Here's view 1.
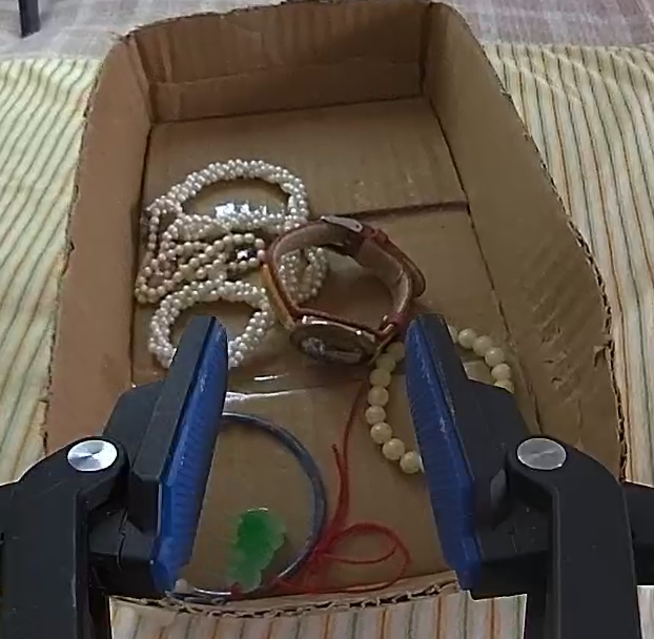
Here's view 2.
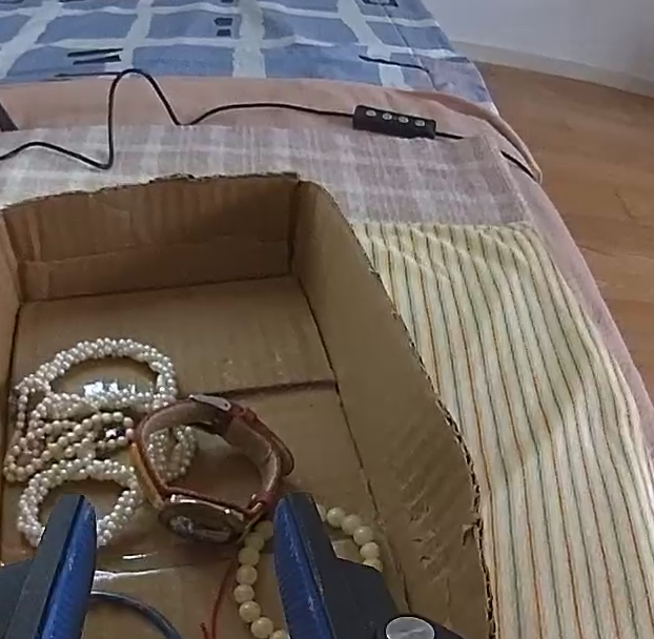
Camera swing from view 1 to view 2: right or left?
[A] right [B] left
A
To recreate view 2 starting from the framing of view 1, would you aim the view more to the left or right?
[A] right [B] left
A
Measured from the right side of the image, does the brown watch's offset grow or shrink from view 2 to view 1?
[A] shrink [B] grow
A
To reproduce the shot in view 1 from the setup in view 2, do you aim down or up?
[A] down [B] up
A
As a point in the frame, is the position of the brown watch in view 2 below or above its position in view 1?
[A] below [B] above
A
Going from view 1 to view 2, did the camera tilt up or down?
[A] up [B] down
A
